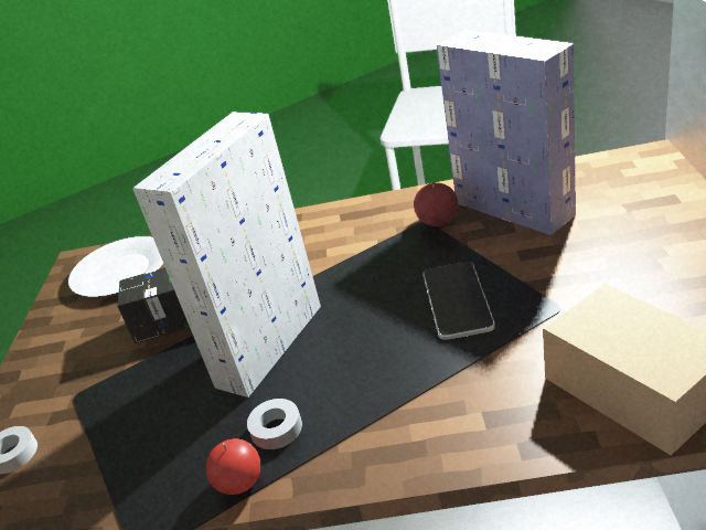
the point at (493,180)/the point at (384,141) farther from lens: point at (384,141)
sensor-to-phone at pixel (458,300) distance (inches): 39
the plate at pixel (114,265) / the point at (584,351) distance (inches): 33
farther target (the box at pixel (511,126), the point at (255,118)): box at pixel (511,126)
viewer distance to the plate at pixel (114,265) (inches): 50
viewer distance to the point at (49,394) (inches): 40
